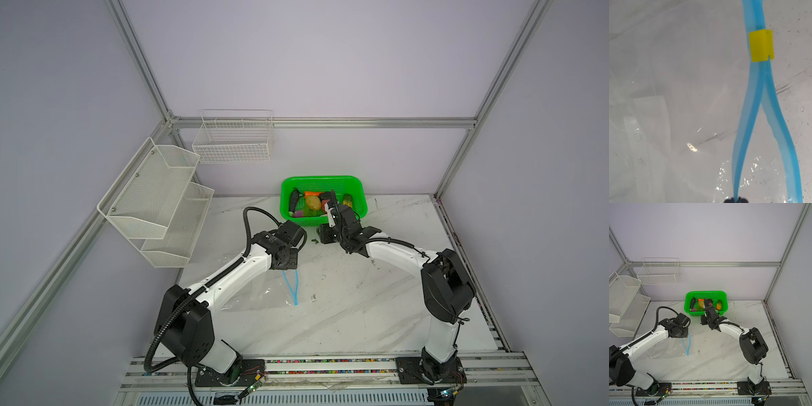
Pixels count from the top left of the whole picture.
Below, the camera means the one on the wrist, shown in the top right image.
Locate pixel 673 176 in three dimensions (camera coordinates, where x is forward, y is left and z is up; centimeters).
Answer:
(23.5, 4.1, -8.0)

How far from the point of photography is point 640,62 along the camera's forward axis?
0.236 metres

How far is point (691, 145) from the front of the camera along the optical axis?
0.229 metres

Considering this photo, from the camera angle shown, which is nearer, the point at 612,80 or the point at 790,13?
the point at 790,13

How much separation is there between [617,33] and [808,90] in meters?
0.222

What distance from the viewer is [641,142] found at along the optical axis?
240 mm

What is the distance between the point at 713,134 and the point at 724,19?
0.120 meters

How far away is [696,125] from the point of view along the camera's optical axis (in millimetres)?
226

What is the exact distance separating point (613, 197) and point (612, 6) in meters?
0.206

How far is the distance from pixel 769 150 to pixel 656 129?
129 mm

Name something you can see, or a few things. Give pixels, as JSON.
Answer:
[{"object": "yellow slider", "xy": [761, 45]}]

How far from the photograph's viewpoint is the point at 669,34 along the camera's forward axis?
0.228m

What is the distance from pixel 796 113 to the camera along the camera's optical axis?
0.669ft

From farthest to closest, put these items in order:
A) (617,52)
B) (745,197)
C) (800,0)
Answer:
(617,52)
(745,197)
(800,0)

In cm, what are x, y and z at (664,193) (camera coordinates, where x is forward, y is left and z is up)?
(23.8, 5.1, -9.9)

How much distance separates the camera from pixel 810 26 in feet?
0.647

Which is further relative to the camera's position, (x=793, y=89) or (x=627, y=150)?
(x=627, y=150)

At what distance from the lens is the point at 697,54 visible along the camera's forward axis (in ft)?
0.731
